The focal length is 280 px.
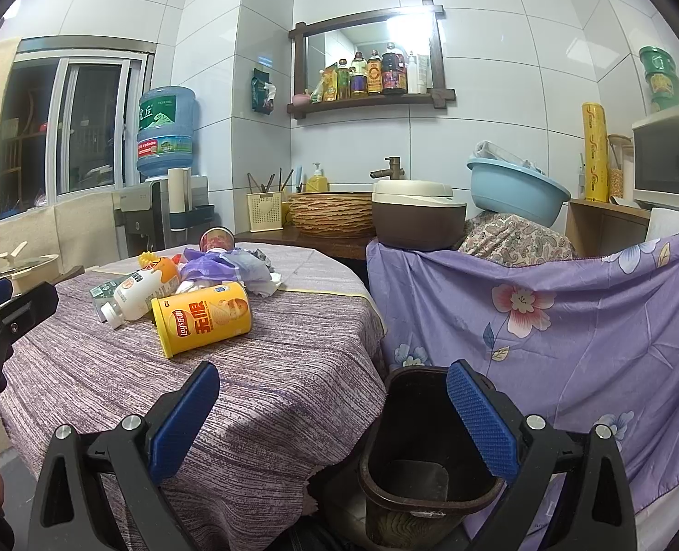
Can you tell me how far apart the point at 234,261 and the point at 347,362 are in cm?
21.1

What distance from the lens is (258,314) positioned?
0.396m

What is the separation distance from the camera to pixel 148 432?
5.9 centimetres

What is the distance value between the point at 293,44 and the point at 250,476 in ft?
5.487

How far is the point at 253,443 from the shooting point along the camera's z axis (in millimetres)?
212

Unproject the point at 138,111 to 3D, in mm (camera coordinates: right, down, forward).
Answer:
(-954, -798, 929)

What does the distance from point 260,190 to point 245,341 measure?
3.160 feet

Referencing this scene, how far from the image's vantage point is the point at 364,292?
0.479m

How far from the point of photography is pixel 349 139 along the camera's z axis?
1169 mm

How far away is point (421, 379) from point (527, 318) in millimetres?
262

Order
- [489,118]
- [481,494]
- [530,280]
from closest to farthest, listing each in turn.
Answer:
[481,494], [530,280], [489,118]

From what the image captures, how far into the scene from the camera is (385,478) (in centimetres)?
51.6

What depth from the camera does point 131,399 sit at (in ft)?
0.654

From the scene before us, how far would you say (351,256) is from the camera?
0.796 meters

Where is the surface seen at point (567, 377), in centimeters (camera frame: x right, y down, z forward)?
(41.6, 18.0, 36.2)

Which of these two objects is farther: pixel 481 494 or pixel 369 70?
pixel 369 70

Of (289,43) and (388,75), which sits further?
(289,43)

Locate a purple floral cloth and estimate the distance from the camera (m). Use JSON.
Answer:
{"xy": [562, 330], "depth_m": 0.419}

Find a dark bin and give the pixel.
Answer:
[429, 496]
